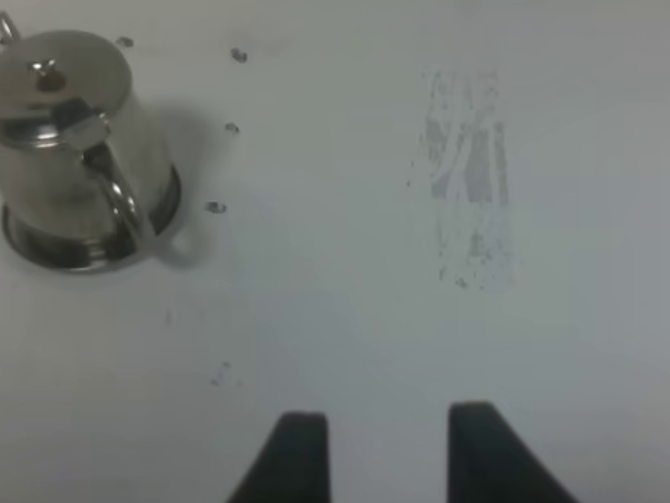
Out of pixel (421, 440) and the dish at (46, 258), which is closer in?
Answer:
Pixel (421, 440).
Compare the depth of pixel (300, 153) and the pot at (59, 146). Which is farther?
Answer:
Pixel (300, 153).
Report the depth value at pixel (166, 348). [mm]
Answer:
422 millimetres.
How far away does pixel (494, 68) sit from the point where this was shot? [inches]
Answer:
21.1 inches.
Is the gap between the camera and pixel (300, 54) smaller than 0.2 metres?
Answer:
No.
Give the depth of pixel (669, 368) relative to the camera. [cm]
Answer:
40.3 centimetres.
